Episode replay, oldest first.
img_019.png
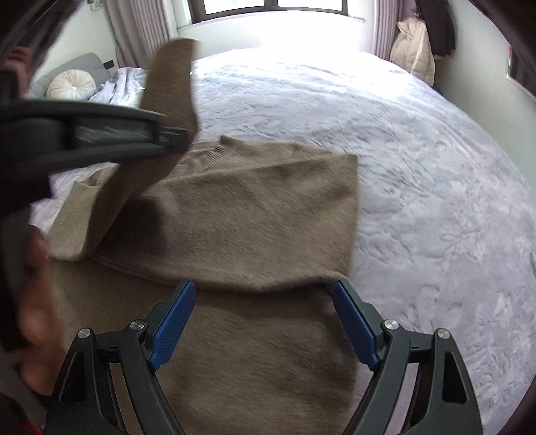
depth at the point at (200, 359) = 0.114 m
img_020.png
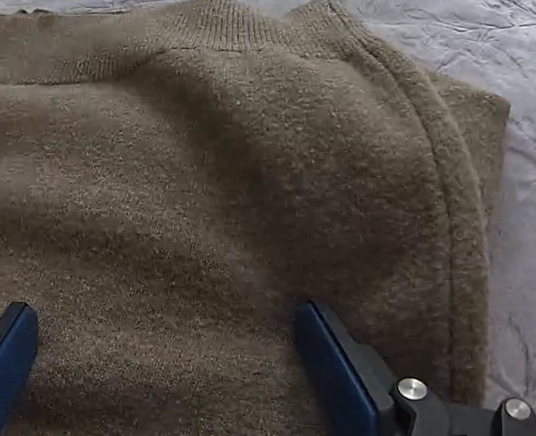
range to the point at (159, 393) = 0.102 m
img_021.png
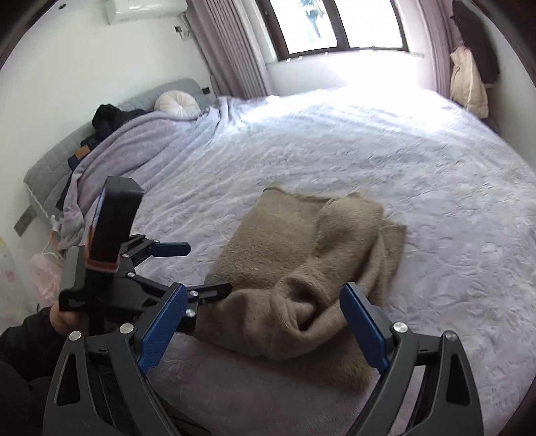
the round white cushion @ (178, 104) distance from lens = 1.192 m
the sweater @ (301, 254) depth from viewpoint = 0.222 m
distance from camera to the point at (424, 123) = 0.475 m
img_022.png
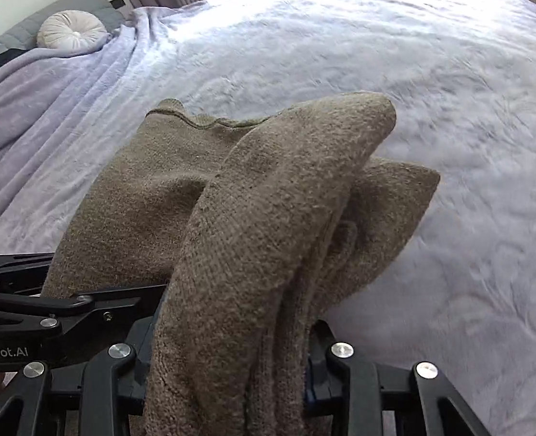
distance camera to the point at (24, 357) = 0.075 m
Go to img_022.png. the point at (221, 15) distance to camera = 0.938 m
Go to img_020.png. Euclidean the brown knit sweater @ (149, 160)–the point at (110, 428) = 0.092 m
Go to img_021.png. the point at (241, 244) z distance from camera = 0.250 m
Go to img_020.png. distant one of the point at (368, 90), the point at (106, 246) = the point at (368, 90)
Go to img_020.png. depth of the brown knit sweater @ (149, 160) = 0.142 m
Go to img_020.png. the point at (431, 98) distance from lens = 0.138 m
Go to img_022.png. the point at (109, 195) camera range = 0.162 m
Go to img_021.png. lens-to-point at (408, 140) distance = 0.398 m
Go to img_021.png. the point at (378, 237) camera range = 0.207 m
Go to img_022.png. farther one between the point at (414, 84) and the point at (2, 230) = the point at (2, 230)
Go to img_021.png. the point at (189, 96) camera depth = 1.279 m
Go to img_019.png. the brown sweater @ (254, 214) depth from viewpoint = 0.173 m
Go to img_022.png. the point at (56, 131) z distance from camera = 0.630 m
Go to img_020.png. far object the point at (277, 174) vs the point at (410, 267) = the point at (277, 174)
